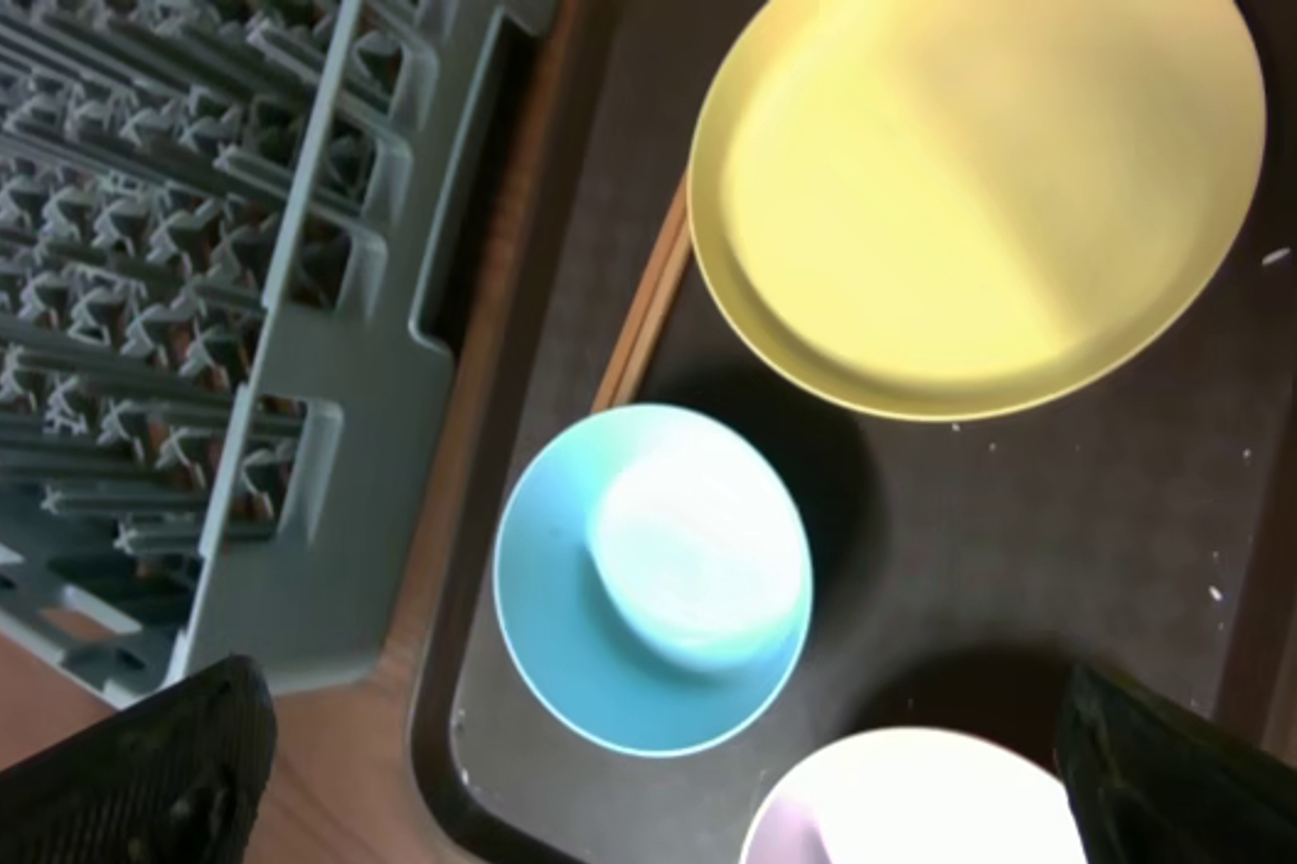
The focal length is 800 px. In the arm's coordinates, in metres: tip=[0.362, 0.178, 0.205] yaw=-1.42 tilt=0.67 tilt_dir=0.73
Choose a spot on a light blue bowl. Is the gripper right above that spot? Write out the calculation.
Light blue bowl: at (658, 692)
Going straight down, the gripper lands at: (891, 601)
Error right in the picture ≈ -0.085 m
Error up in the picture ≈ -0.037 m
Picture right, in the arm's axes = (cos(yaw), sin(yaw)) = (cos(-1.42), sin(-1.42)) = (0.150, -0.989)
Picture up, in the arm's axes = (-sin(yaw), cos(yaw)) = (0.989, 0.150)
Move = error right · picture right + error up · picture up = -0.085 · (0.150, -0.989) + (-0.037) · (0.989, 0.150) = (-0.049, 0.079) m
New position = tip + move = (0.362, 0.178) + (-0.049, 0.079) = (0.313, 0.257) m
Distance to move = √((-0.049)² + 0.079²) = 0.093 m
Lined up (within 0.02 m)? 0.093 ≥ 0.02, so no
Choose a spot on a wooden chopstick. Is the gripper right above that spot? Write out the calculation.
Wooden chopstick: at (670, 254)
Going straight down, the gripper lands at: (891, 601)
Error right in the picture ≈ -0.082 m
Error up in the picture ≈ 0.137 m
Picture right, in the arm's axes = (cos(yaw), sin(yaw)) = (cos(-1.42), sin(-1.42)) = (0.150, -0.989)
Picture up, in the arm's axes = (-sin(yaw), cos(yaw)) = (0.989, 0.150)
Move = error right · picture right + error up · picture up = -0.082 · (0.150, -0.989) + 0.137 · (0.989, 0.150) = (0.123, 0.102) m
New position = tip + move = (0.362, 0.178) + (0.123, 0.102) = (0.485, 0.280) m
Distance to move = √(0.123² + 0.102²) = 0.160 m
Lined up (within 0.02 m)? 0.160 ≥ 0.02, so no
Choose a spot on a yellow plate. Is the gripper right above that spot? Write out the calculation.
Yellow plate: at (975, 158)
Going straight down, the gripper lands at: (891, 601)
Error right in the picture ≈ 0.035 m
Error up in the picture ≈ 0.158 m
Picture right, in the arm's axes = (cos(yaw), sin(yaw)) = (cos(-1.42), sin(-1.42)) = (0.150, -0.989)
Picture up, in the arm's axes = (-sin(yaw), cos(yaw)) = (0.989, 0.150)
Move = error right · picture right + error up · picture up = 0.035 · (0.150, -0.989) + 0.158 · (0.989, 0.150) = (0.162, -0.011) m
New position = tip + move = (0.362, 0.178) + (0.162, -0.011) = (0.524, 0.167) m
Distance to move = √(0.162² + (-0.011)²) = 0.162 m
Lined up (within 0.02 m)? 0.162 ≥ 0.02, so no
